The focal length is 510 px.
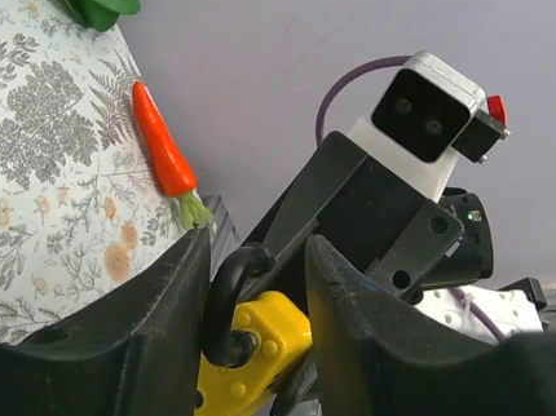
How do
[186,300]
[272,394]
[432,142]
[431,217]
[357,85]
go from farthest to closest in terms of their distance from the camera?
1. [357,85]
2. [432,142]
3. [431,217]
4. [272,394]
5. [186,300]

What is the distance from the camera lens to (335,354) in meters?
0.095

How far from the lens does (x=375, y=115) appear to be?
0.862ft

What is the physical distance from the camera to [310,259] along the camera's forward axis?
0.438 ft

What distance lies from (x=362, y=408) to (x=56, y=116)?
1.516ft

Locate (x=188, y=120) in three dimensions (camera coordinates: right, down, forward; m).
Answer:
(-0.127, -0.123, 0.706)

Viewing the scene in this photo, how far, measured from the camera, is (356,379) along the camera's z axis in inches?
2.95

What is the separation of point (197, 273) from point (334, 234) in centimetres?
13.0

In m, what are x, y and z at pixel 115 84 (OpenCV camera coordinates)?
(-0.188, -0.143, 0.575)

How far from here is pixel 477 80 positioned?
0.634 meters

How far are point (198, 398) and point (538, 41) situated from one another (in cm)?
60.6

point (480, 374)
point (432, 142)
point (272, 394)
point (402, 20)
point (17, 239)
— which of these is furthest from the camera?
point (402, 20)

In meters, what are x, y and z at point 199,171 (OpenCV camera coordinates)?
(-0.116, -0.055, 0.750)

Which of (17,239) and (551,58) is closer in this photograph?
(17,239)

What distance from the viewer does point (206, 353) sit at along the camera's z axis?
139 millimetres

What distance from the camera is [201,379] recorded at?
0.547 feet

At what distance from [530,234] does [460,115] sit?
575 mm

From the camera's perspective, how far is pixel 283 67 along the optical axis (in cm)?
65.3

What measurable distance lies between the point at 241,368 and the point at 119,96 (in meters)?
0.484

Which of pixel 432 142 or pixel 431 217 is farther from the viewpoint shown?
pixel 432 142

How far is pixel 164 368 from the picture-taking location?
0.089m

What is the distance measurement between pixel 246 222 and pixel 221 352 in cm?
65.8
